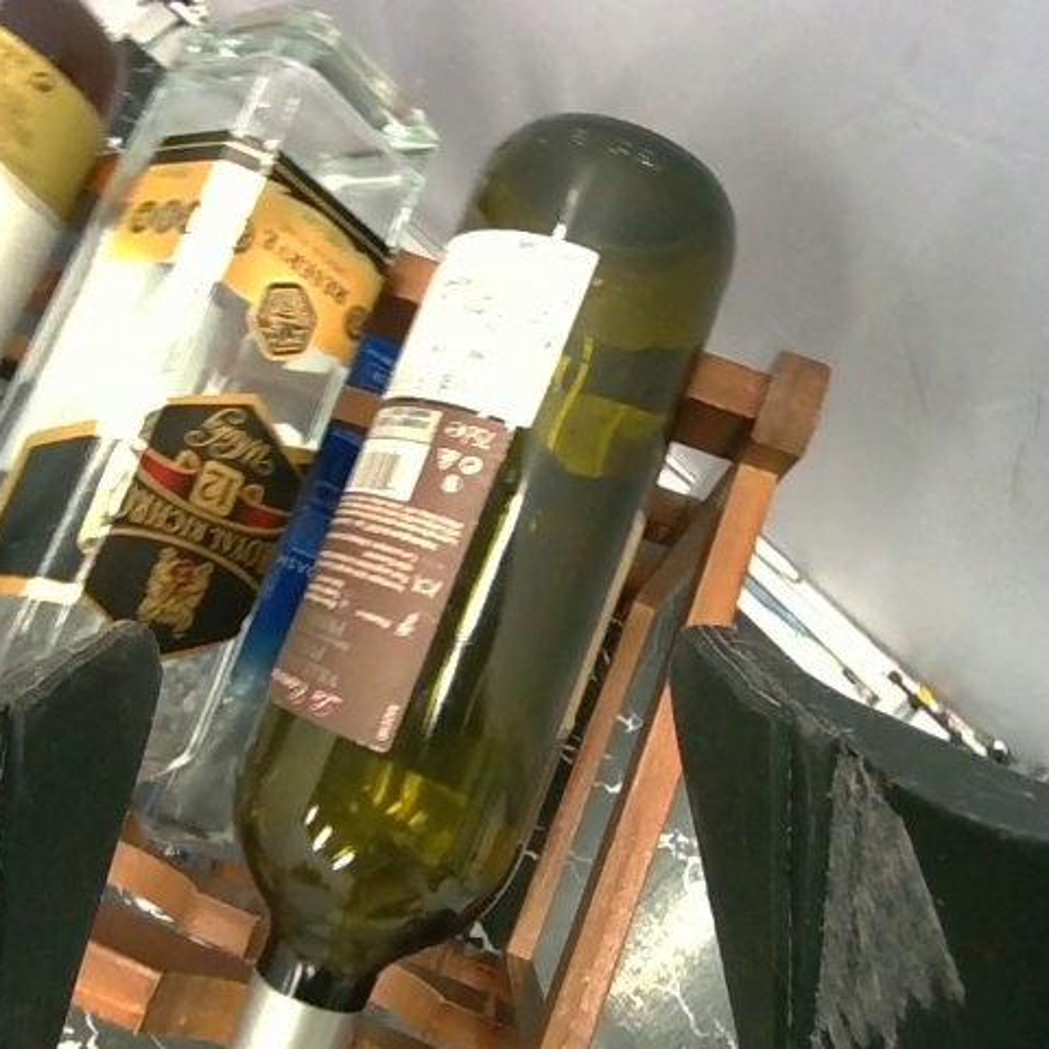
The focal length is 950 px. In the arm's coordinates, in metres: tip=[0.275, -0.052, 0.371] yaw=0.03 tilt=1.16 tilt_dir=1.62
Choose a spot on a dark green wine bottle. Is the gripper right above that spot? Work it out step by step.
Dark green wine bottle: at (446, 628)
Spot straight below the gripper: (441, 696)
Gap right in the picture ≈ 0.001 m
Gap up in the picture ≈ 0.015 m
Picture right, in the arm's axes = (cos(yaw), sin(yaw)) = (cos(0.03), sin(0.03)) = (1.000, 0.030)
Picture up, in the arm's axes = (-sin(yaw), cos(yaw)) = (-0.030, 1.000)
Move = gap right × picture right + gap up × picture up = 0.001 × (1.000, 0.030) + 0.015 × (-0.030, 1.000) = (0.001, 0.015) m
New position = tip + move = (0.275, -0.052) + (0.001, 0.015) = (0.276, -0.037) m
Length of the move = √(0.001² + 0.015²) = 0.015 m
Lined up (within 0.02 m)? 0.015 < 0.02, so yes
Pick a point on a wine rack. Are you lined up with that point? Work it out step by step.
Wine rack: at (433, 995)
Spot straight below the gripper: (441, 696)
Gap right in the picture ≈ -0.007 m
Gap up in the picture ≈ -0.075 m
Picture right, in the arm's axes = (cos(yaw), sin(yaw)) = (cos(0.03), sin(0.03)) = (1.000, 0.030)
Picture up, in the arm's axes = (-sin(yaw), cos(yaw)) = (-0.030, 1.000)
Move = gap right × picture right + gap up × picture up = -0.007 × (1.000, 0.030) + (-0.075) × (-0.030, 1.000) = (-0.005, -0.075) m
New position = tip + move = (0.275, -0.052) + (-0.005, -0.075) = (0.270, -0.127) m
Length of the move = √((-0.005)² + (-0.075)²) = 0.075 m
Lined up (within 0.02 m)? 0.075 ≥ 0.02, so no
